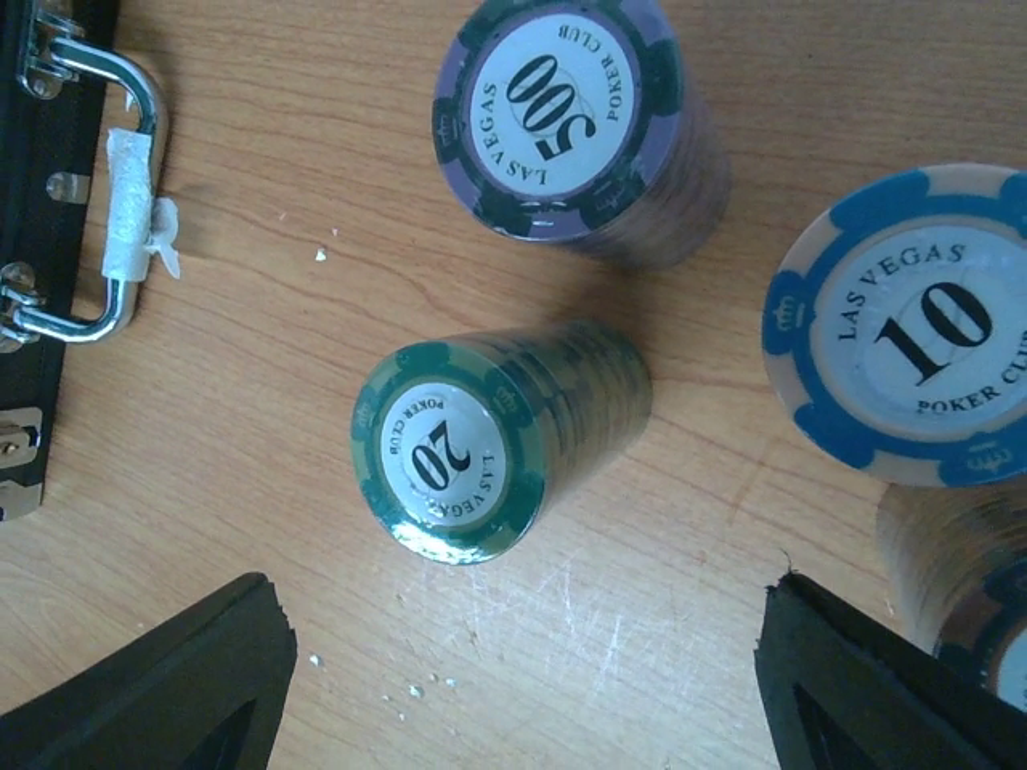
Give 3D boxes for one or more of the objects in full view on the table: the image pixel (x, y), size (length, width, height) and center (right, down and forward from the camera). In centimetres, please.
1. green poker chip stack: [459, 445], [4.1, 3.8, 6.8], [0.4, 0.8, 13.9] cm

